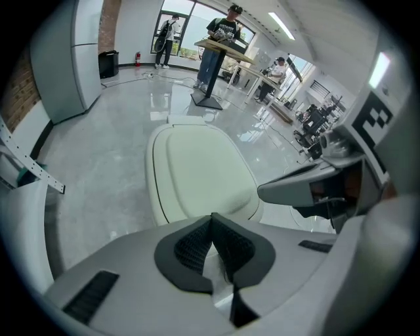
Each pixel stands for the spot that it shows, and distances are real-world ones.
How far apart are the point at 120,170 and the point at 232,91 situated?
2967 mm

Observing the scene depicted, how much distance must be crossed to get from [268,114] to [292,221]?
2.556 meters

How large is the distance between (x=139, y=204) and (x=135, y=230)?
0.125 m

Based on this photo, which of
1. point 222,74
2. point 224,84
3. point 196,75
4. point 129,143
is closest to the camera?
point 129,143

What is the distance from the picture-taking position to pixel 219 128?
38.86 inches

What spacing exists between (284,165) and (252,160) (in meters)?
0.581

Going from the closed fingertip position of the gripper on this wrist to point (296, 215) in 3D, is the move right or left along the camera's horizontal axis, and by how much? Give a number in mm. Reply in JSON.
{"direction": "right", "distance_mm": 804}

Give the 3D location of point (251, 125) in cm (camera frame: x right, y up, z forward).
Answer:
(60.5, 60.0, 133.7)

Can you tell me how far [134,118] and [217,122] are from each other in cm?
81.0

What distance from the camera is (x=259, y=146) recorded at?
1082 mm

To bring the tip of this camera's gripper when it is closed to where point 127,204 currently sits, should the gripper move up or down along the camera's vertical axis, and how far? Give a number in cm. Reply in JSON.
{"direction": "down", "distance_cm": 13.6}

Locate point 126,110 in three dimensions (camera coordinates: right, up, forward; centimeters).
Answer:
(-80.6, 54.4, 70.4)

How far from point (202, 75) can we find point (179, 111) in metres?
0.974

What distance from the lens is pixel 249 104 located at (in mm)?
2057

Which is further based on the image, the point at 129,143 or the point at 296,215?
the point at 296,215

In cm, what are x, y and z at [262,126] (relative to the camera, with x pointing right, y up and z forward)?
(88.3, 66.6, 149.6)

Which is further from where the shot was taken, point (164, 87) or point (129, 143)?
point (164, 87)

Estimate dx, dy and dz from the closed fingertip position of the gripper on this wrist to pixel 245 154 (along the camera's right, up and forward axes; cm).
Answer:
(32.5, 16.6, 79.0)

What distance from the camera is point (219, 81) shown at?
262.0cm

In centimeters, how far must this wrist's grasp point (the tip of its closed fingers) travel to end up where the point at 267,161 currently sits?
104.6

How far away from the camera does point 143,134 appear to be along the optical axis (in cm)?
63.4

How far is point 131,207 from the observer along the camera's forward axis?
15.50 inches

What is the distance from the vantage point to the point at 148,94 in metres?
0.954

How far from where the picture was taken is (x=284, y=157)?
121.9 centimetres

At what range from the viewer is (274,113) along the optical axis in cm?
278.1

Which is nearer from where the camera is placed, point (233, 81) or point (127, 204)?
point (127, 204)

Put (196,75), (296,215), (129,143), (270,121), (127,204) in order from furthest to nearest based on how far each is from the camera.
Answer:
(196,75)
(270,121)
(296,215)
(129,143)
(127,204)
